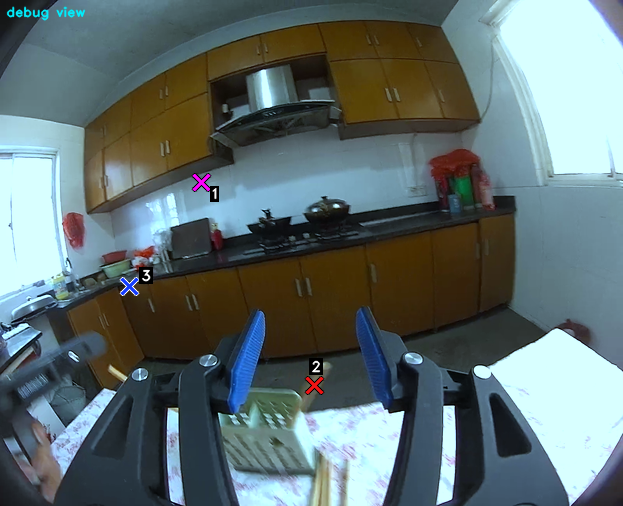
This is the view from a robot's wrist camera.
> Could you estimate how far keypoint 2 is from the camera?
0.17 m
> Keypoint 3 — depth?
1.48 m
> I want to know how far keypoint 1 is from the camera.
1.90 m
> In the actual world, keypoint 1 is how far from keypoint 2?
2.11 m
